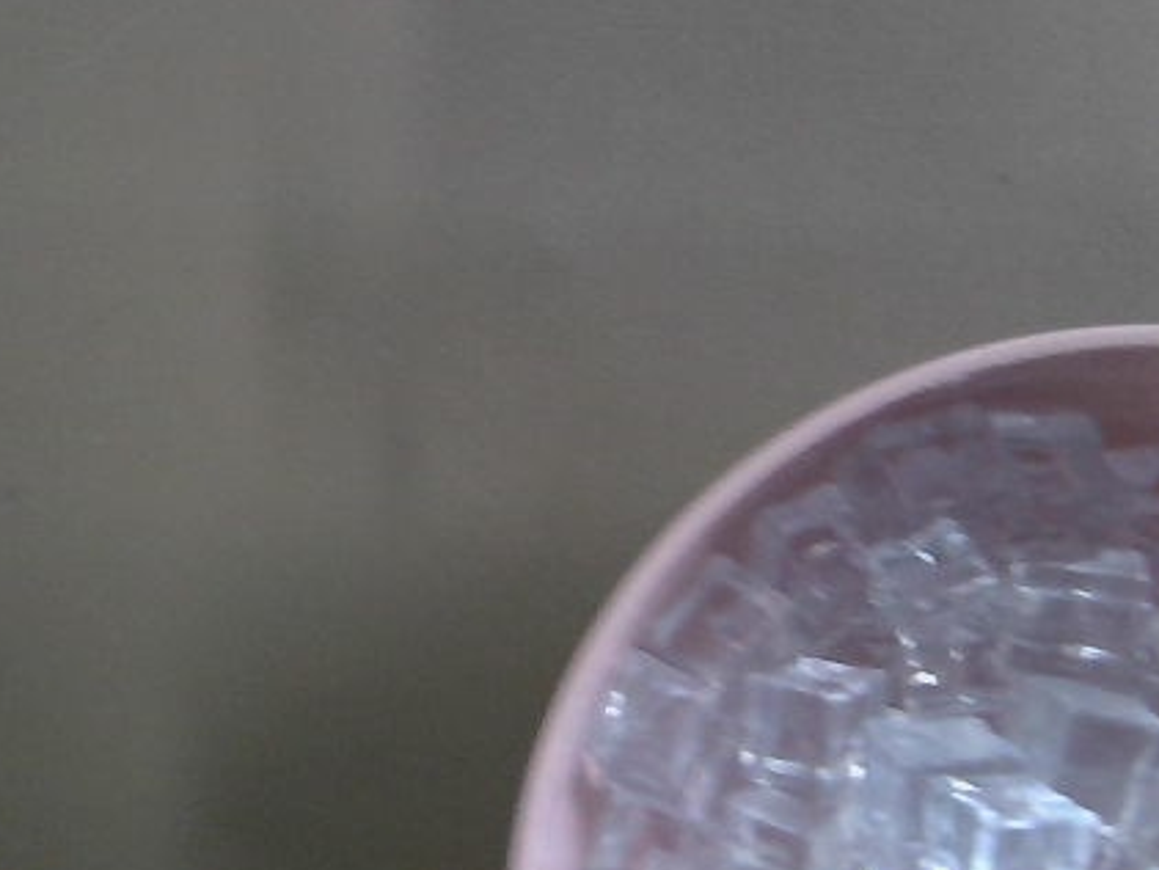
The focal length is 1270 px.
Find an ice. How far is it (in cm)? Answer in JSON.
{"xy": [1086, 739], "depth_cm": 23.8}
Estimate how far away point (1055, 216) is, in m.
0.30
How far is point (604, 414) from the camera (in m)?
0.31
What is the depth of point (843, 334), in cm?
30.3
